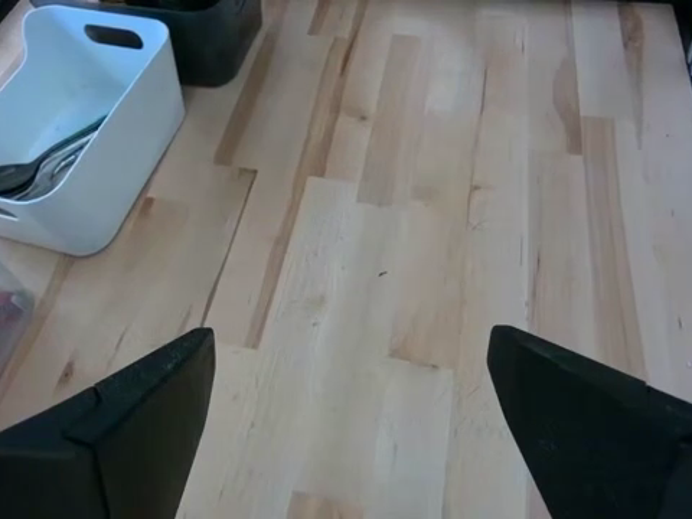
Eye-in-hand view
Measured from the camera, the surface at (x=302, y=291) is 339 mm away.
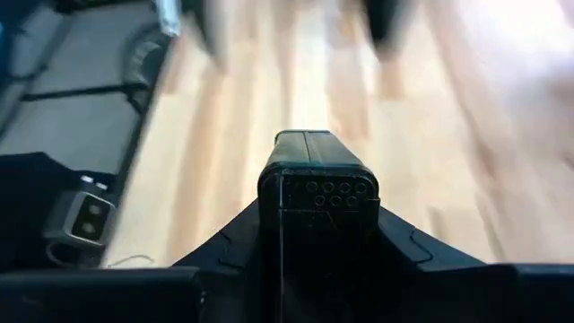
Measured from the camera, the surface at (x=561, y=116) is 282 mm away.
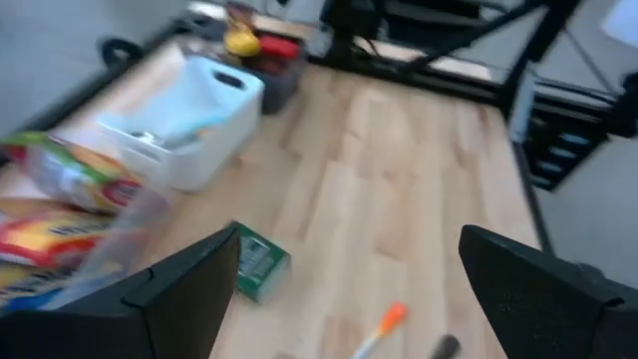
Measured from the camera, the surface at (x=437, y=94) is 684 mm away.
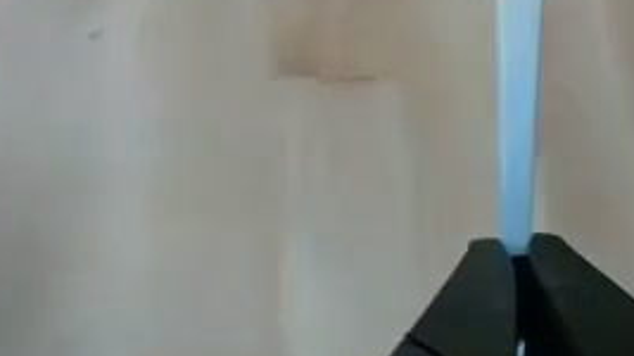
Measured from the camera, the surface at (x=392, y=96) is 262 mm away.
